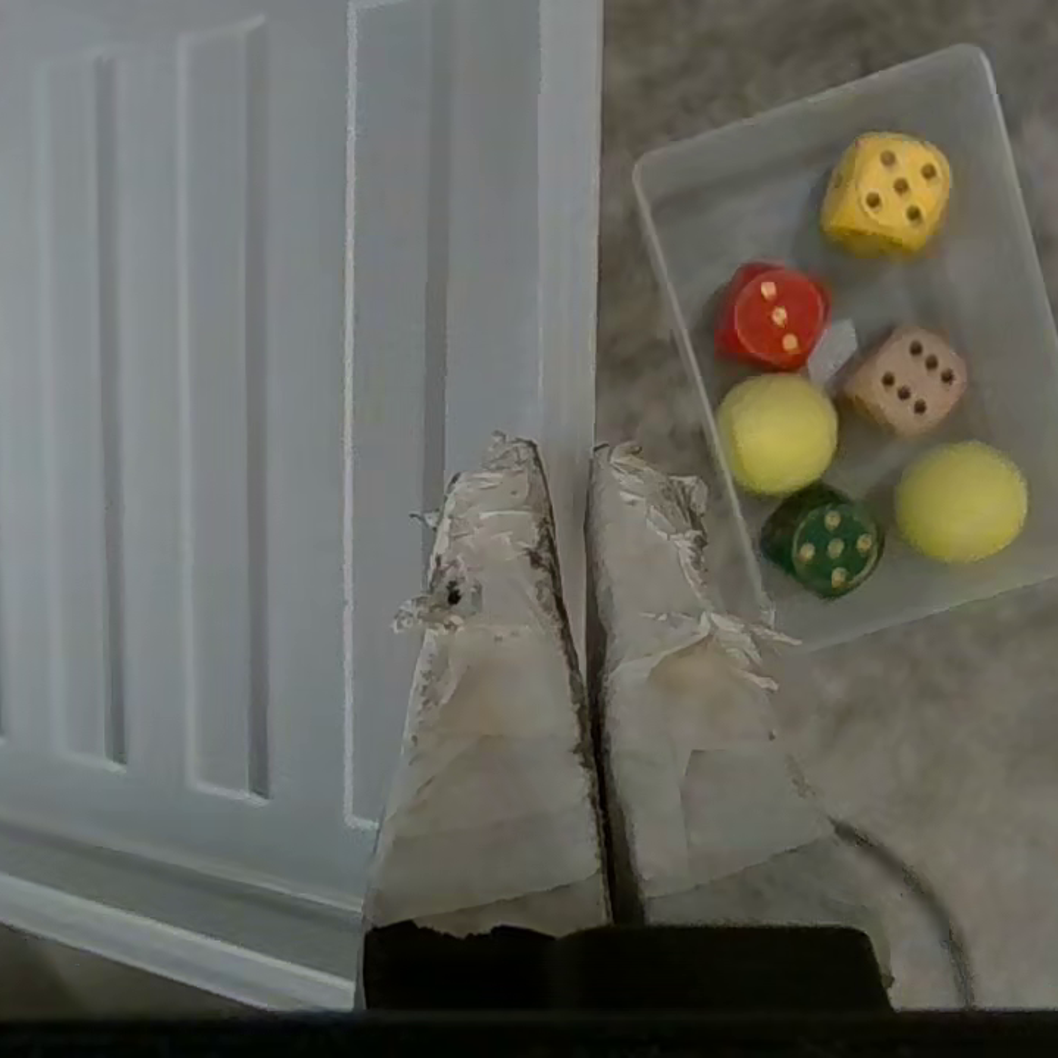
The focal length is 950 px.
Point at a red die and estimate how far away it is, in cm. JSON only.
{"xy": [776, 310], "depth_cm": 49.7}
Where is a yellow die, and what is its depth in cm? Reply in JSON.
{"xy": [880, 218], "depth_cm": 48.9}
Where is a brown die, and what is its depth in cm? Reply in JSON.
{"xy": [907, 384], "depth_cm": 50.0}
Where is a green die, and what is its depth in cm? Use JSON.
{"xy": [822, 538], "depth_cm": 51.2}
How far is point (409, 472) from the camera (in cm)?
18.9
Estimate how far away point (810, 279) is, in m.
0.495
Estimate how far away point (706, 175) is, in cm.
51.9
